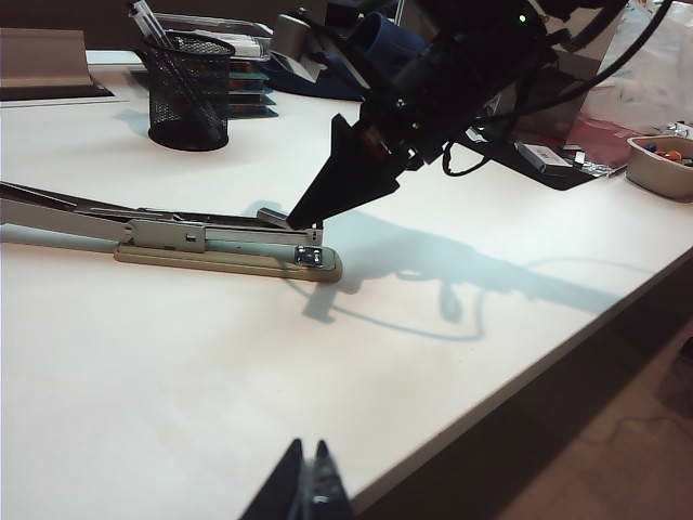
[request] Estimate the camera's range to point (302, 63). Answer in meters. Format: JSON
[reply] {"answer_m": 0.327}
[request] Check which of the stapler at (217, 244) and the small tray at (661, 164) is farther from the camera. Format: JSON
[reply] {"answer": "small tray"}
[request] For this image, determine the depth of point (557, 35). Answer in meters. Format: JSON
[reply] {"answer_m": 0.297}
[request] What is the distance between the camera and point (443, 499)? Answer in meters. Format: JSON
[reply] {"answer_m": 0.978}
